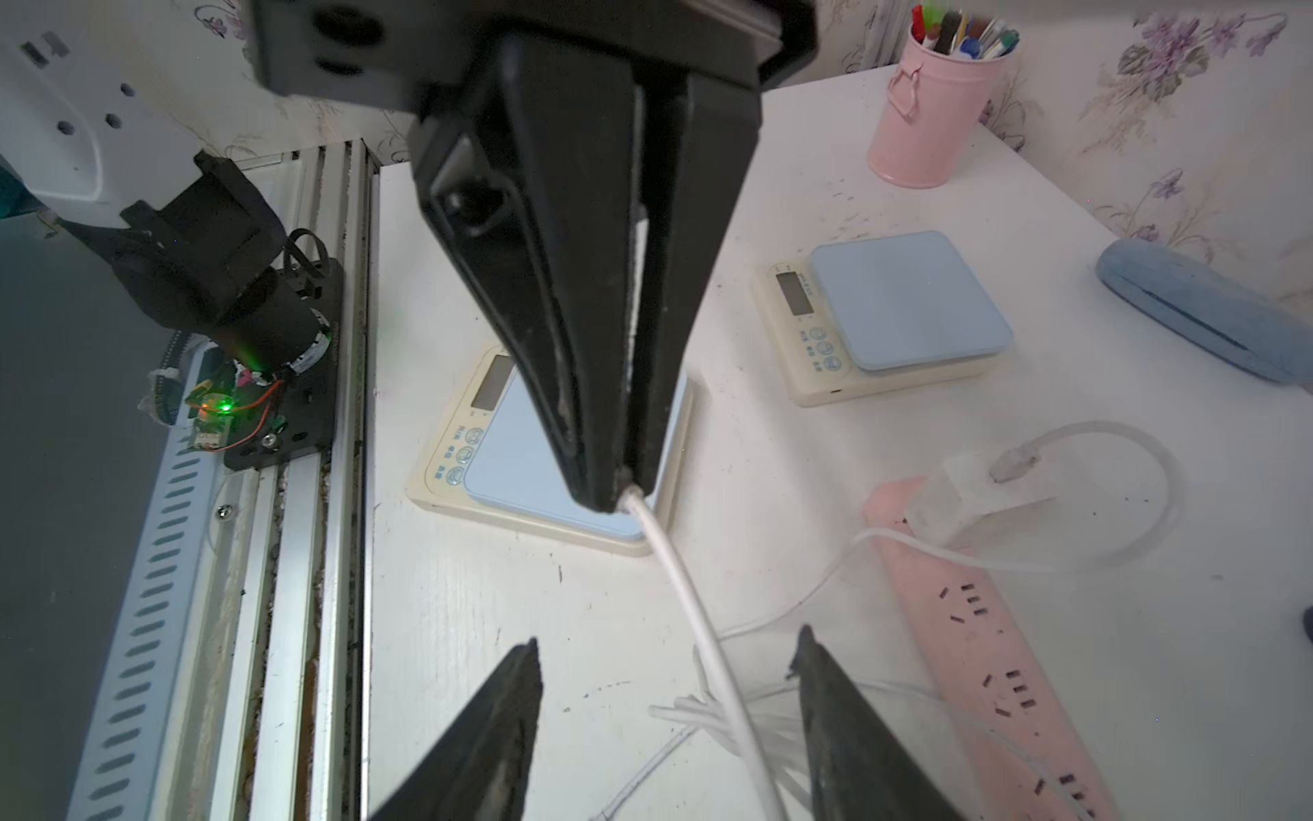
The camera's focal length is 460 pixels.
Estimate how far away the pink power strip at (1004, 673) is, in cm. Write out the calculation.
Actual size ≈ 5.1 cm
Edge pixels: (951, 703), (1035, 657)
Apparent size = √((1035 - 951)² + (703 - 657)²) = 96 px
Distance = focal length × actual size / apparent size = 460 × 5.1 / 96 = 24.4 cm
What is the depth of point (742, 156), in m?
0.09
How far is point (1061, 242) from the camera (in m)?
0.45
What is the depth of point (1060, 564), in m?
0.30
